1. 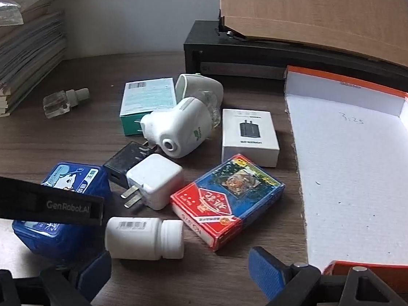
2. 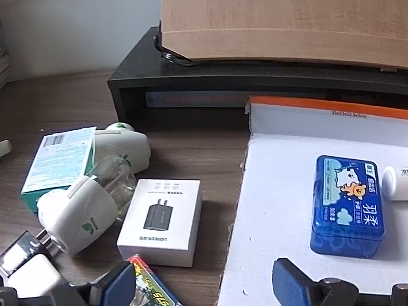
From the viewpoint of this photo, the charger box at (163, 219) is 27.2 cm away.
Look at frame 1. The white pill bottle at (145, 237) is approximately 3.1 cm in width.
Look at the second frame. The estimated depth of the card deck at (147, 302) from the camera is 22.6 cm.
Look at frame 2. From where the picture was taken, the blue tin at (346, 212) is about 24.7 cm away.
